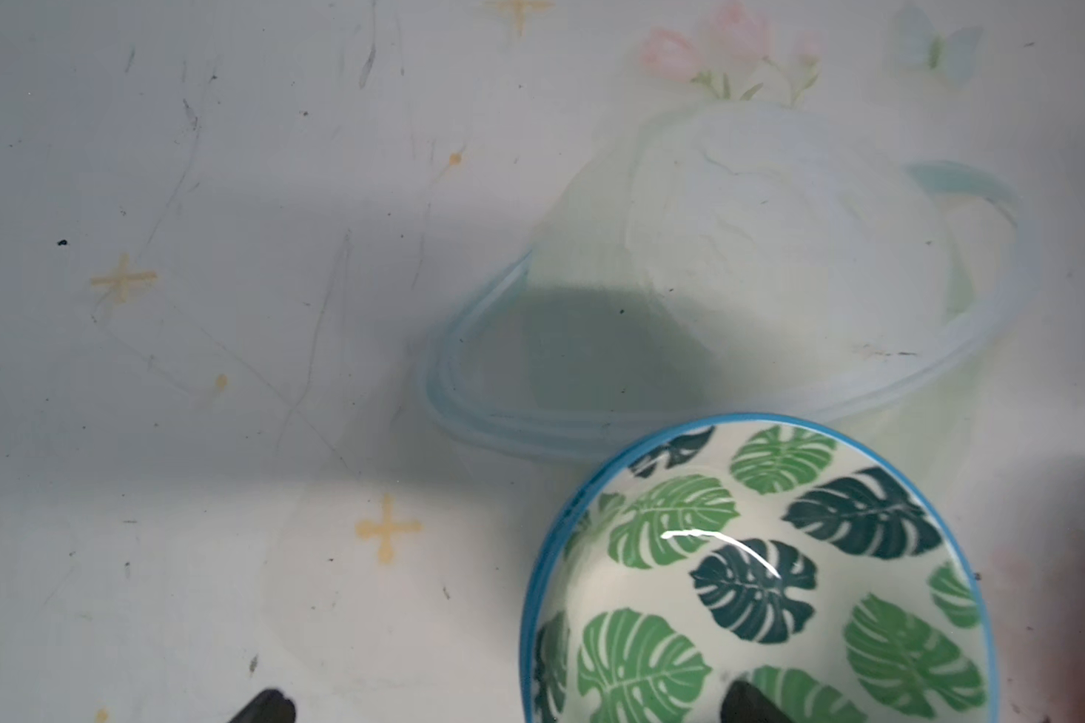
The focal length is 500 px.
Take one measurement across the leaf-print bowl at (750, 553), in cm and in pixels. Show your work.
Real size ≈ 12.1 cm
Edge pixels: (522, 619), (986, 619)
Size in the image = 986 - 522 = 464 px
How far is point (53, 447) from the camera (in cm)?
17.8
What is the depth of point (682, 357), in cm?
20.2
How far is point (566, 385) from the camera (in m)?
0.197
